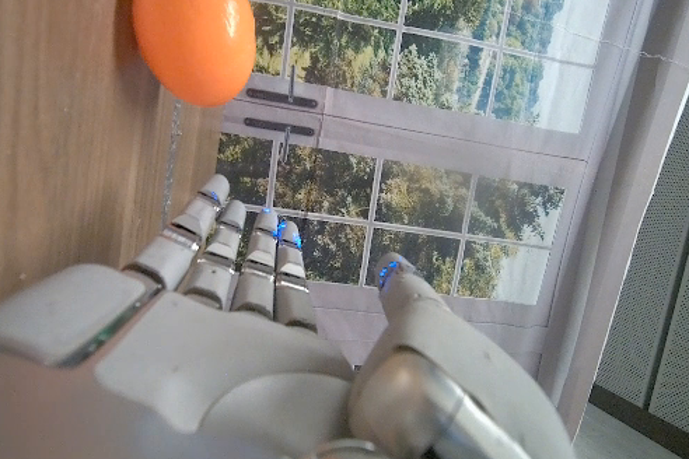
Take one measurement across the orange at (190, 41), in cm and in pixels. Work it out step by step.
Actual size ~ 7.0 cm
Edges: (137, 41), (255, 41)
Apparent size = 255 - 137 = 118 px
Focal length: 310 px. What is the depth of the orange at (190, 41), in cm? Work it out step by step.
Distance = focal length * actual size / apparent size = 310 * 7.0 / 118 = 18.4 cm
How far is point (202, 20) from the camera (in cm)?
17.6
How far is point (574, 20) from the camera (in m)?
0.60
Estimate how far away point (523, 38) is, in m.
0.60
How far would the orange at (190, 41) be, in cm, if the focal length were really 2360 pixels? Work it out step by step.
Distance = focal length * actual size / apparent size = 2360 * 7.0 / 118 = 140.0 cm
